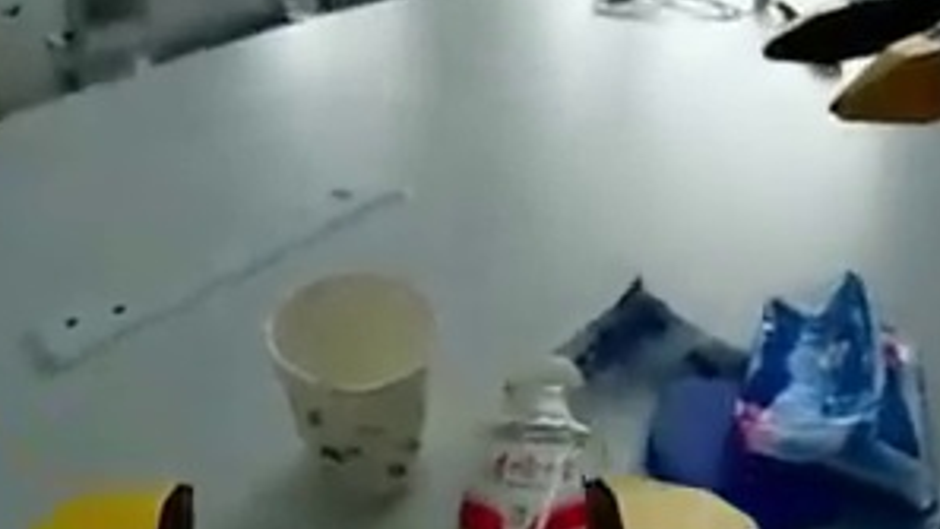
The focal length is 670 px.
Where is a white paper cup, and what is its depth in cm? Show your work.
Location: (352, 334)
Endpoints: (334, 478), (357, 273)
Size in pixels = sqrt((357 - 334)^2 + (478 - 273)^2) = 206 px
Physical size ≈ 8.7 cm
Depth = focal length * physical size / size in pixels = 670 * 8.7 / 206 = 28.3 cm
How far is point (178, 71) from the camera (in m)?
0.929
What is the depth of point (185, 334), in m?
0.389
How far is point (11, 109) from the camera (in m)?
2.586
